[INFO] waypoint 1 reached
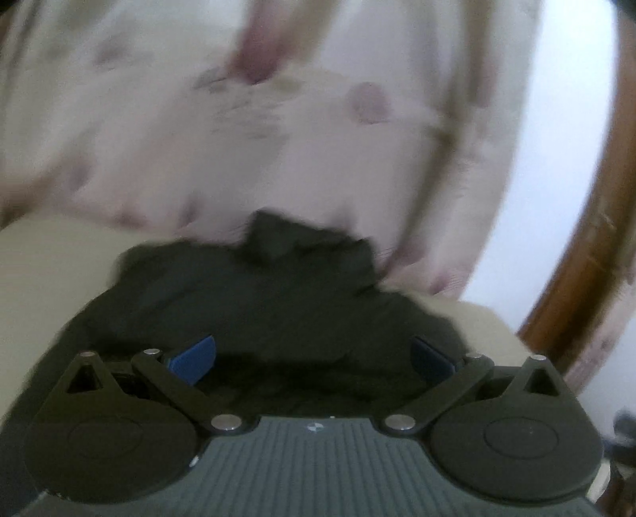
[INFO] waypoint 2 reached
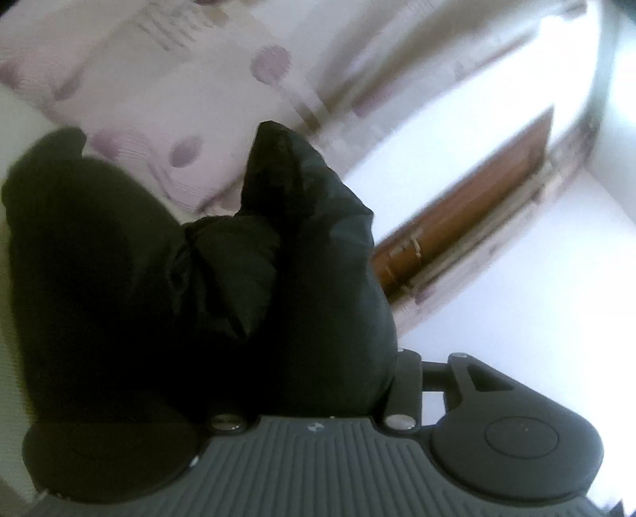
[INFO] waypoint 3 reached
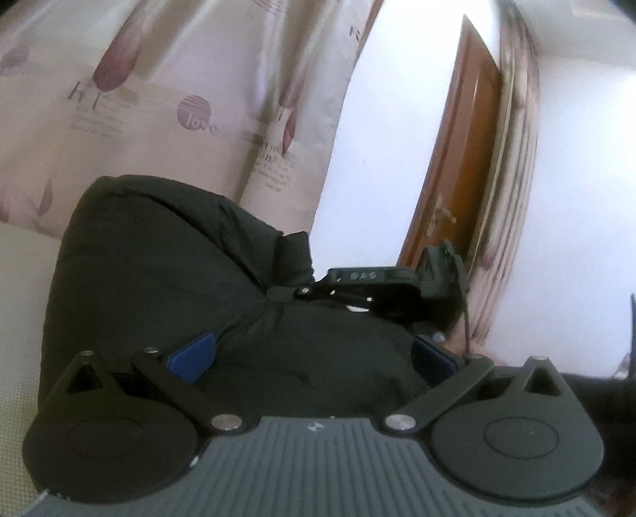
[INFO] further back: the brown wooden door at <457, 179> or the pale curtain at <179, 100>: The brown wooden door.
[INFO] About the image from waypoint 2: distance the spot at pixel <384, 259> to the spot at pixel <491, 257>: 0.83 m.
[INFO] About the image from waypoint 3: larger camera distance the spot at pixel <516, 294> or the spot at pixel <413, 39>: The spot at pixel <516, 294>.
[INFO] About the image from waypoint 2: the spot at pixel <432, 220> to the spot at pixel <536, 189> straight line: 0.78 m.
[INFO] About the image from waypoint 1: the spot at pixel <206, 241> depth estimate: 0.51 m.
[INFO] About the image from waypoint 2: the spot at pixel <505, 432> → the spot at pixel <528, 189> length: 1.75 m.
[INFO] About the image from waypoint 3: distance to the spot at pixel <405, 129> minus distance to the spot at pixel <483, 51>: -0.14 m.
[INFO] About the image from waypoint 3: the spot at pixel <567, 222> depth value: 1.20 m.
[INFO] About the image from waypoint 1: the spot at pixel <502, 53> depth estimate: 0.41 m.
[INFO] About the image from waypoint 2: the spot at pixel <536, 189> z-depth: 1.27 m.
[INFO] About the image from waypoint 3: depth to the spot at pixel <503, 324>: 1.43 m.
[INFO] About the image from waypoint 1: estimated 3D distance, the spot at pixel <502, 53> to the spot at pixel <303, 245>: 0.60 m.
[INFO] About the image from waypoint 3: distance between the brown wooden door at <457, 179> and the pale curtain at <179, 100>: 1.11 m.
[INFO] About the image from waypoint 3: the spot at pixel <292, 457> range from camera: 0.05 m.
